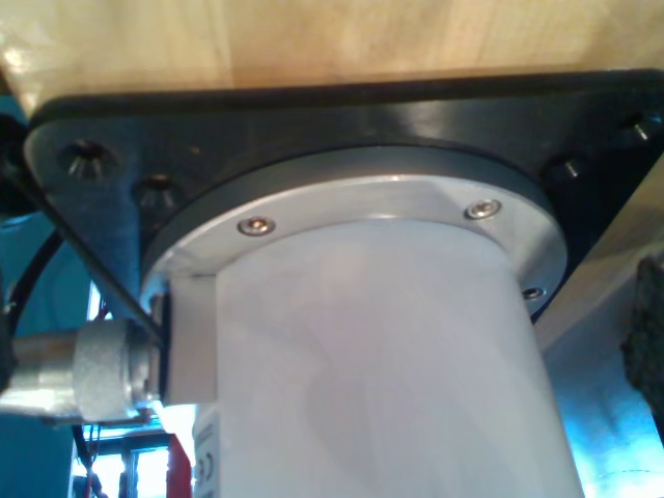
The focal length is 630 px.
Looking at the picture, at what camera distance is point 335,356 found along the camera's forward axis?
14.6 cm

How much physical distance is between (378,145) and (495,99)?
0.03 m

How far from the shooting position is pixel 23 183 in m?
0.14

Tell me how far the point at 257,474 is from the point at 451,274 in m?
0.06

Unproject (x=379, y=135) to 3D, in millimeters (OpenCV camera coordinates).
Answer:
(11, -26, 138)

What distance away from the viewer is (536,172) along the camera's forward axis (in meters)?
0.16

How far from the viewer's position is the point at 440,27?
122 millimetres

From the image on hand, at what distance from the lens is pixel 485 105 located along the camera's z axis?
0.444 ft

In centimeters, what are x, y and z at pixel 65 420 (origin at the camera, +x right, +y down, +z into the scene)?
(-6.7, 4.3, 16.3)

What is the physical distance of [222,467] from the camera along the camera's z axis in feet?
0.48

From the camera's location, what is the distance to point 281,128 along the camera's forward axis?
132 mm

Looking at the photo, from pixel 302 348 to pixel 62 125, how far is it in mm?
70

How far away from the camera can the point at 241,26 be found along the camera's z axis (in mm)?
116

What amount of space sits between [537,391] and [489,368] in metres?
0.02

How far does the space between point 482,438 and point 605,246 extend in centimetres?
9.6

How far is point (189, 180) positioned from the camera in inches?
5.66

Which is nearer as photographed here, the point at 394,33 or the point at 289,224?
the point at 394,33

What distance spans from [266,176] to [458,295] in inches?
2.09

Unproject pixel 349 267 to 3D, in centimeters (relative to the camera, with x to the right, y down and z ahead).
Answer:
(0.4, 0.3, 14.3)

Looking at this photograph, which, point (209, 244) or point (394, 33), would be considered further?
point (209, 244)

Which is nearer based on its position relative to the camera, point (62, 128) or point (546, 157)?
point (62, 128)
